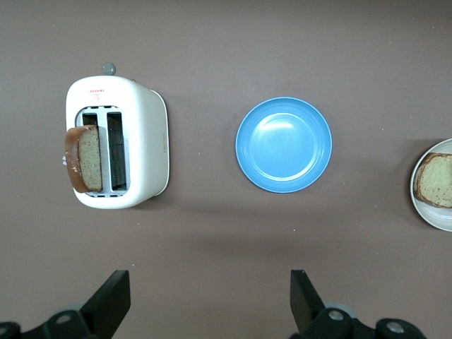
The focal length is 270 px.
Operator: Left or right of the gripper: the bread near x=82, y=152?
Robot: Left!
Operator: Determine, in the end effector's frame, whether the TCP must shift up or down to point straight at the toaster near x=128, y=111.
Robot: Shift up.
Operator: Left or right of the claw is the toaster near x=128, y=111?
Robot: Going by the photo, left.
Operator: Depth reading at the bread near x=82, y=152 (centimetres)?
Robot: It's 40.2 cm away.
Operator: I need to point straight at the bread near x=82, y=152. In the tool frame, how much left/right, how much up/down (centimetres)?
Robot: It's 20.6 cm to the left and 7.1 cm up.
